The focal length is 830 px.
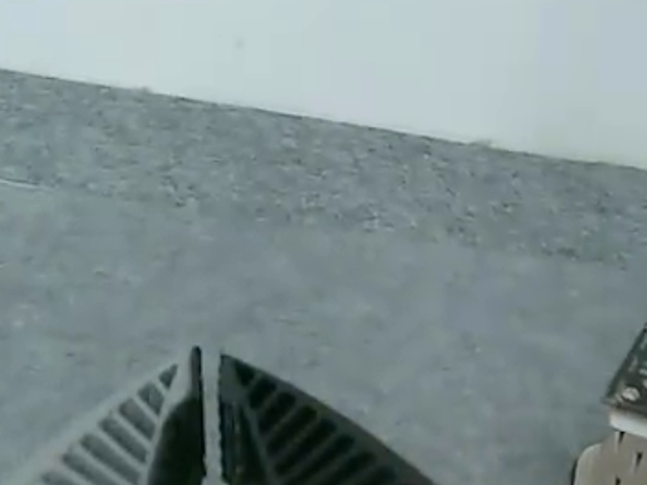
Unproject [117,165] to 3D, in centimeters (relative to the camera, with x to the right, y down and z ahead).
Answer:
(-10.6, -4.0, 42.1)

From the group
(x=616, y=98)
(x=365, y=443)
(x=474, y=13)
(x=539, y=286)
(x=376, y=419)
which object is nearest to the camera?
(x=365, y=443)

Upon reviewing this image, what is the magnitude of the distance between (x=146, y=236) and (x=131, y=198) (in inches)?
1.15

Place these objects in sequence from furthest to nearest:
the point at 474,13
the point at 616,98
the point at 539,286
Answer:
the point at 616,98 → the point at 474,13 → the point at 539,286

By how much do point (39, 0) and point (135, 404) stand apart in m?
0.387

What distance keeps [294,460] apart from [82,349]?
0.239 m

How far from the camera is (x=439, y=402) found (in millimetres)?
356

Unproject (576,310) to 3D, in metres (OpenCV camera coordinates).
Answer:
(0.127, 0.034, 0.430)

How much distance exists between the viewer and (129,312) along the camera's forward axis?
0.346 meters

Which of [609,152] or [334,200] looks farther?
[609,152]

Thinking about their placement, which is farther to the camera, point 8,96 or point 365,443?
point 8,96

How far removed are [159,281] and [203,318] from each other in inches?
1.09

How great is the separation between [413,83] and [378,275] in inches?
5.95

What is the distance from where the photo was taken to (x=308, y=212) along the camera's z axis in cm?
43.3

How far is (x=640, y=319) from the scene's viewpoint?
0.439 m

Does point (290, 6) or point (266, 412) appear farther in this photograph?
point (290, 6)

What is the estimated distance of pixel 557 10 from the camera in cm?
48.8

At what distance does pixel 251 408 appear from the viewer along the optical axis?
0.383 ft

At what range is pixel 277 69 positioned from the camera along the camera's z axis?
488 mm

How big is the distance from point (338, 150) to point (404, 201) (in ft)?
0.176

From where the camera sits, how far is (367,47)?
1.597ft

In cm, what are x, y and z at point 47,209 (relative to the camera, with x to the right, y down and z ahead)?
(-12.9, -1.6, 38.2)

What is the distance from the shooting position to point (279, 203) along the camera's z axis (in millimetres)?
432
